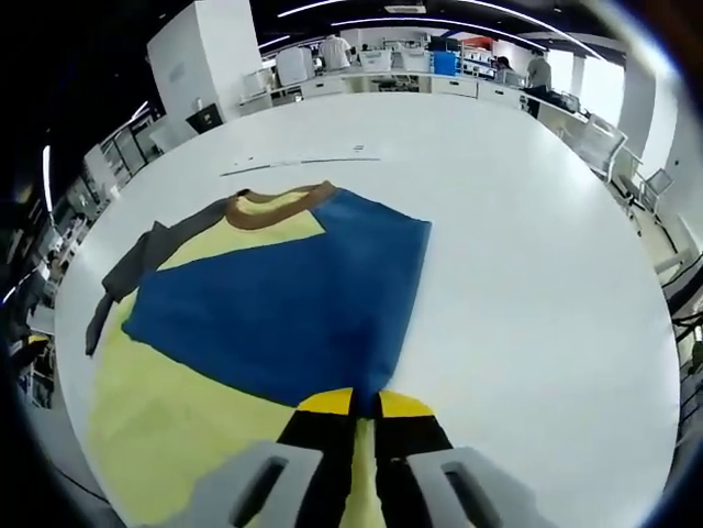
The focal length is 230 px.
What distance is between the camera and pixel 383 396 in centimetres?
9.7

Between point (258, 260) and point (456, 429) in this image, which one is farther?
point (258, 260)

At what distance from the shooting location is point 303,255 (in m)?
0.17

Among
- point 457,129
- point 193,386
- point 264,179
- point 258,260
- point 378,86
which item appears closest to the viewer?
point 193,386

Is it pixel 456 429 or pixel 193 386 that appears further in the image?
pixel 193 386

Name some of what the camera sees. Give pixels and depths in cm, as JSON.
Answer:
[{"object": "collar", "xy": [275, 206], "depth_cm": 22.0}]

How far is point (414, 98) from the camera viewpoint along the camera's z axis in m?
0.52

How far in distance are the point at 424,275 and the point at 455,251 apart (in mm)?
36

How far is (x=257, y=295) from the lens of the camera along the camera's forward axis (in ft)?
0.52

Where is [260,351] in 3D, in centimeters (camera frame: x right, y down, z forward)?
(-6.4, 4.3, 13.0)

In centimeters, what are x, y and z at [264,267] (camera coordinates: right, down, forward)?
(-7.9, -1.2, 17.3)

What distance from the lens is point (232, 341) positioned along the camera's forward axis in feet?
0.45

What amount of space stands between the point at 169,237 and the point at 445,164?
38.7 centimetres

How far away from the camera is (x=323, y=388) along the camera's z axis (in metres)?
0.11

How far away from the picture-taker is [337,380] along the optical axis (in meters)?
0.12

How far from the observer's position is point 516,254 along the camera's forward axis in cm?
16.1

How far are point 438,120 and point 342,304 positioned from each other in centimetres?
44.4

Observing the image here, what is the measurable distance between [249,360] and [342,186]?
0.20m
